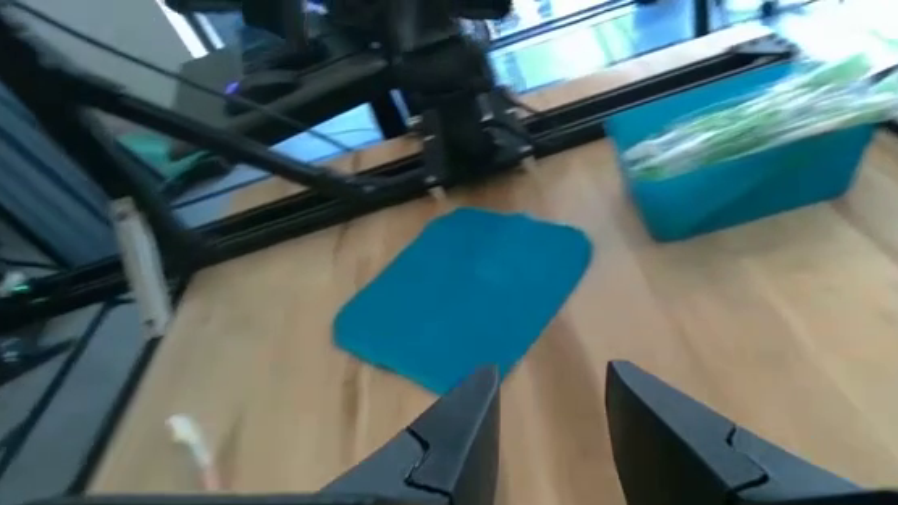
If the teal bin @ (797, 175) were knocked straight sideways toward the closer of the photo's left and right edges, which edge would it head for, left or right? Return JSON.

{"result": "right"}

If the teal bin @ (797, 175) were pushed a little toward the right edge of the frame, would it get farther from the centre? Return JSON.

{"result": "yes"}

